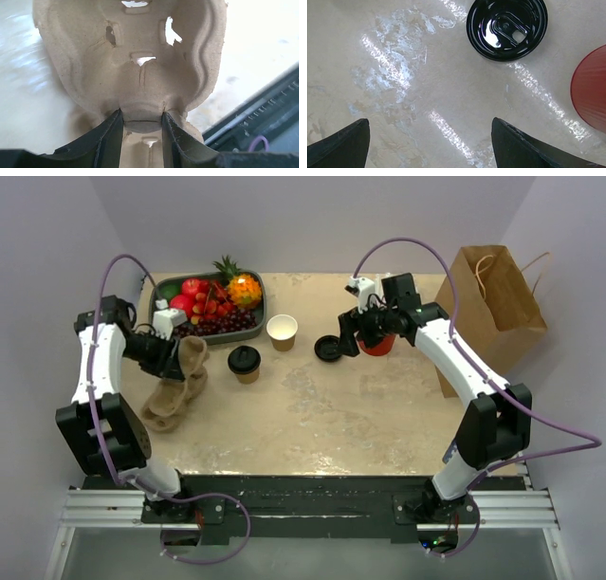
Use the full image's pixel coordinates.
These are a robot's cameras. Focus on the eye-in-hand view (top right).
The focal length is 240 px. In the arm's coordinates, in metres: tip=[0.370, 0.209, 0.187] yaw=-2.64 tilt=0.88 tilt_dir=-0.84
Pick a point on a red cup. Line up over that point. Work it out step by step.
Red cup: at (602, 91)
Where the gripper would land: (466, 104)
Gap right in the image: about 0.123 m
Gap up in the image: about 0.019 m
Image right, in the arm's axes = (cos(yaw), sin(yaw)) = (cos(-2.64), sin(-2.64)) = (-0.877, -0.481)
Image up, in the arm's axes = (-sin(yaw), cos(yaw)) = (0.481, -0.877)
Move = gap right * image right + gap up * image up = 0.123 * (-0.877, -0.481) + 0.019 * (0.481, -0.877) = (-0.099, -0.076) m
Goal = tip + move = (0.370, 0.209) + (-0.099, -0.076) = (0.271, 0.133) m
Distance to move = sqrt((-0.099)^2 + (-0.076)^2) = 0.125 m
Lined up to begin with (within 0.02 m)? 0.125 >= 0.02, so no
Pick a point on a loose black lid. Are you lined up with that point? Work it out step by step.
Loose black lid: at (507, 21)
Where the gripper would land: (466, 104)
Gap right in the image: about 0.050 m
Gap up in the image: about 0.102 m
Image right, in the arm's axes = (cos(yaw), sin(yaw)) = (cos(-2.64), sin(-2.64)) = (-0.877, -0.481)
Image up, in the arm's axes = (-sin(yaw), cos(yaw)) = (0.481, -0.877)
Move = gap right * image right + gap up * image up = 0.050 * (-0.877, -0.481) + 0.102 * (0.481, -0.877) = (0.005, -0.114) m
Goal = tip + move = (0.370, 0.209) + (0.005, -0.114) = (0.375, 0.095) m
Distance to move = sqrt(0.005^2 + (-0.114)^2) = 0.114 m
Lined up (within 0.02 m)? 0.114 >= 0.02, so no
